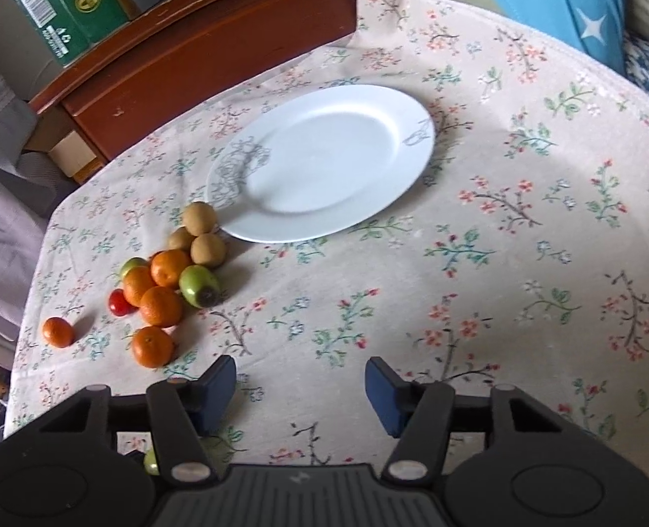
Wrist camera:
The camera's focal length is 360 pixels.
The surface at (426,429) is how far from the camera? 0.071 metres
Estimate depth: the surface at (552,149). 0.241 metres
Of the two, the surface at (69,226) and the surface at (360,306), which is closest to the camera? the surface at (360,306)
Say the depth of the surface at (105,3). 0.292 metres
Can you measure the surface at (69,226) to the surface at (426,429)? 0.528 metres
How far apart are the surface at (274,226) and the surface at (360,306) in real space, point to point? 0.092 metres
